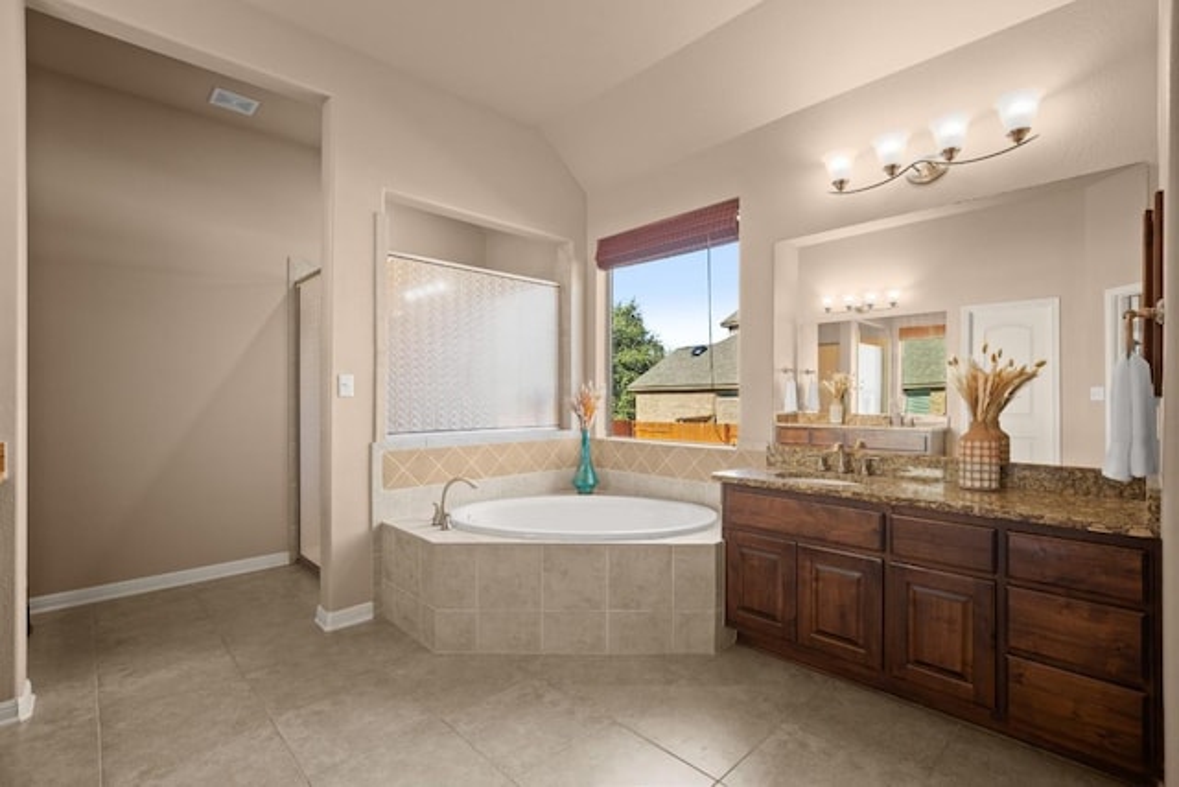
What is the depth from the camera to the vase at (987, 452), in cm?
226.8
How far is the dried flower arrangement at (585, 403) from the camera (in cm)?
388.6
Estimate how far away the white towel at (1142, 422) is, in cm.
175.8
